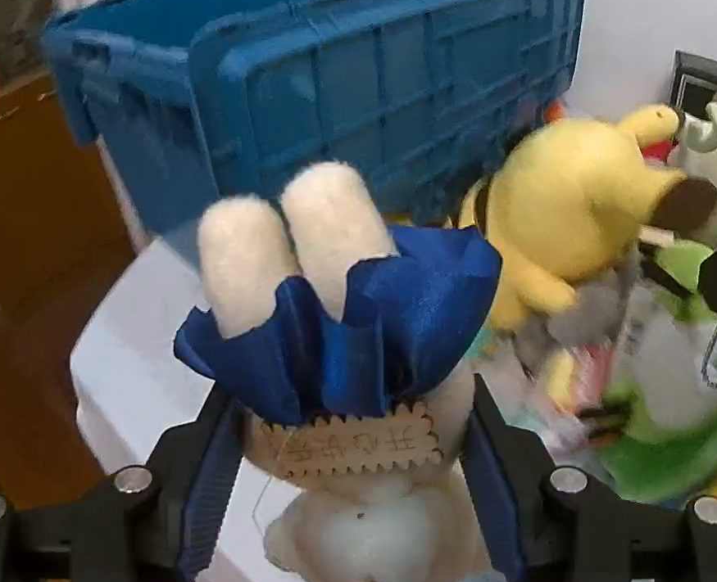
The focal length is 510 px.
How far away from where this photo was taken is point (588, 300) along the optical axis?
1.167ft

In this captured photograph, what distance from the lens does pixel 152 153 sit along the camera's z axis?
0.407m

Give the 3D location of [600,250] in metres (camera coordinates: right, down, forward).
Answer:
(0.184, -0.028, 0.352)

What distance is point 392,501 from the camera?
10.4cm

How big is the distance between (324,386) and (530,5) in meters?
0.502

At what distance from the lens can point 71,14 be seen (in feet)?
1.526

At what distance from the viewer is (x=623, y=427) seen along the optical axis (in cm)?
30.6

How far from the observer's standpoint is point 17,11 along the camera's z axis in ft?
4.010

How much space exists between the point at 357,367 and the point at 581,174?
0.294 m

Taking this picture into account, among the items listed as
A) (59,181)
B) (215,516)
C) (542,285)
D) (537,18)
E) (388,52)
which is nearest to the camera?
(215,516)

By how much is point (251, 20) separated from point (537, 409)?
1.095ft

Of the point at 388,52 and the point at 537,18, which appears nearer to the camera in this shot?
the point at 388,52

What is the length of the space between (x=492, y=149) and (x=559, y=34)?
191 mm

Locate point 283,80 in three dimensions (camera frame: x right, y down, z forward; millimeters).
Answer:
(-45, -128, 286)

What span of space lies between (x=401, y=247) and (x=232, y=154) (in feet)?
0.722

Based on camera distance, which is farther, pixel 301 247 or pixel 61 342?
pixel 61 342

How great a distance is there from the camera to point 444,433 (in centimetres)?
10.5

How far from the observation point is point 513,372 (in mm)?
444

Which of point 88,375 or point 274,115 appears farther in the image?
point 88,375

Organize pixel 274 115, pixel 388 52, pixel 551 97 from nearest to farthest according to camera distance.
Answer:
pixel 274 115 < pixel 388 52 < pixel 551 97

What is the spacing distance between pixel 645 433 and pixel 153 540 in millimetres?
325

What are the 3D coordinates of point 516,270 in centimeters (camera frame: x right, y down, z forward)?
(13.0, -1.6, 39.9)

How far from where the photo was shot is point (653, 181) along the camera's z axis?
10.48 inches
